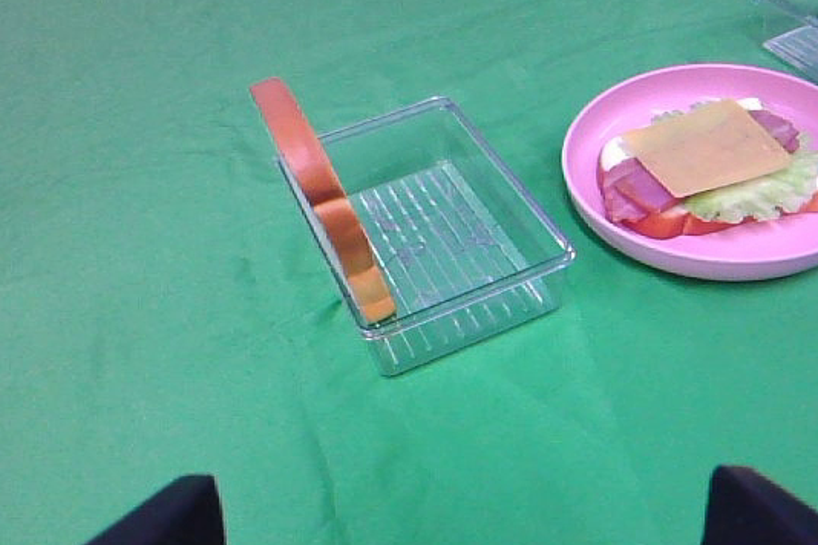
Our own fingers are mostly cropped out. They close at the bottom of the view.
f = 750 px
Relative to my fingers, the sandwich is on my right.
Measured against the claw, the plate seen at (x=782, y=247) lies right.
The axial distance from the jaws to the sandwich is 390 millimeters.
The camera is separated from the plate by 484 millimeters.
